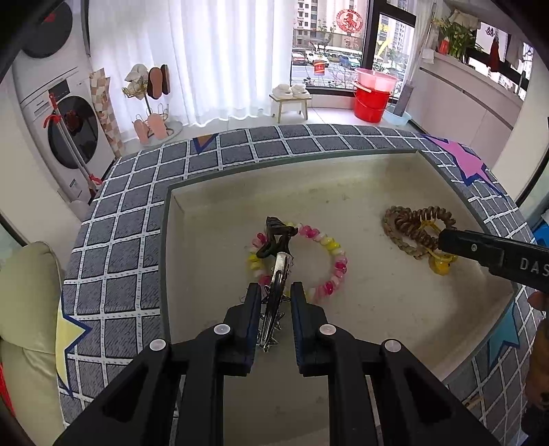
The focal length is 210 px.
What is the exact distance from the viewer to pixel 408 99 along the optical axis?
1374mm

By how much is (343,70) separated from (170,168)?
196.0 cm

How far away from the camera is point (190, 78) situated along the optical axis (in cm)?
115.7

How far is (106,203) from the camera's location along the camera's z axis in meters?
0.202

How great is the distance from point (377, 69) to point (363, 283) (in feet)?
7.095

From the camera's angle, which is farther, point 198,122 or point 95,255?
point 198,122

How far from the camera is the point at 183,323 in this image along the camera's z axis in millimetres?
118

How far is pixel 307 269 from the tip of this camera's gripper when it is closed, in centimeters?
3.2

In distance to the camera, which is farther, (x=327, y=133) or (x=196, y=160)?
(x=327, y=133)

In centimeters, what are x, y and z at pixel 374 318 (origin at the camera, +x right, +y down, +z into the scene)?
(6.9, 5.9, 13.0)

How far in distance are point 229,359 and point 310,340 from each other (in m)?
0.030

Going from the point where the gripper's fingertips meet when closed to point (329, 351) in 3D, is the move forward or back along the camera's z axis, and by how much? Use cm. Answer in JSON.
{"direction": "back", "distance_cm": 6.3}

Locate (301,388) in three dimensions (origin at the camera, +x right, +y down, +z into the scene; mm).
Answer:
(15, 95, 105)

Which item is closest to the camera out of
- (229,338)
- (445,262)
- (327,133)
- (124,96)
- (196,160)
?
(229,338)

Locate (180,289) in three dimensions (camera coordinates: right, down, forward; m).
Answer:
(-0.067, 0.038, 0.133)

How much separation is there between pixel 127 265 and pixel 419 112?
87.04 inches

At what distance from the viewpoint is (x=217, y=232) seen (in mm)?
173

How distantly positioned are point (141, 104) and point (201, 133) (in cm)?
60.2

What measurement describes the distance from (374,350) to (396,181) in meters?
0.213

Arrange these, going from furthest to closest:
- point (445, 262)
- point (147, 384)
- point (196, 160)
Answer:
point (196, 160)
point (445, 262)
point (147, 384)

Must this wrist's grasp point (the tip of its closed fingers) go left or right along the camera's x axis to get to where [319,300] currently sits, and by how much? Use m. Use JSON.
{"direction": "right", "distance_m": 0.029}

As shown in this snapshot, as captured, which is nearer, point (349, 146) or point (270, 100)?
point (349, 146)

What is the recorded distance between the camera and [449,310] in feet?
0.416

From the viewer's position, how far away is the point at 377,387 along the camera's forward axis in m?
0.055

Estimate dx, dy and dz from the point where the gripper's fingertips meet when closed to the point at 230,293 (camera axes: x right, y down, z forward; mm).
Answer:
(-32, 7, 11)

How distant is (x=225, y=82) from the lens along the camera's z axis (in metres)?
1.253

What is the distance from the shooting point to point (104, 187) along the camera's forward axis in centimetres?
22.0
